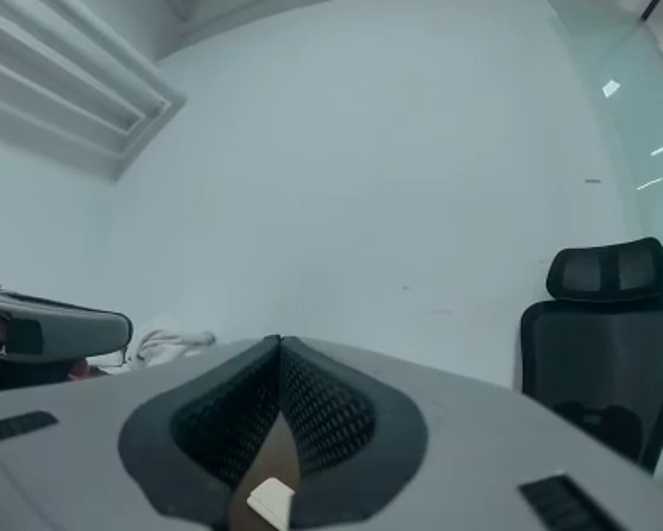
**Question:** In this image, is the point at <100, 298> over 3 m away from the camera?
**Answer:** no

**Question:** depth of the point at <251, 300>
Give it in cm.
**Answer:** 101.6 cm

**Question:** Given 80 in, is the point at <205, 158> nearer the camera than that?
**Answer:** yes

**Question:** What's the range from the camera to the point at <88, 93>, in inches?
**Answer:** 33.0 in

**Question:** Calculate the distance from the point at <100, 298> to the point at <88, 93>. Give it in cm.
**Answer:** 127.1 cm

